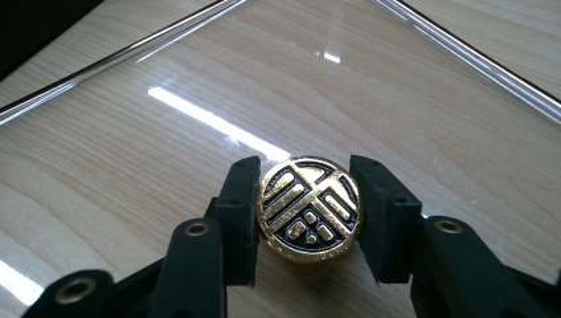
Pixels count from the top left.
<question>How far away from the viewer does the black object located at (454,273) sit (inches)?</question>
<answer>2.5</answer>
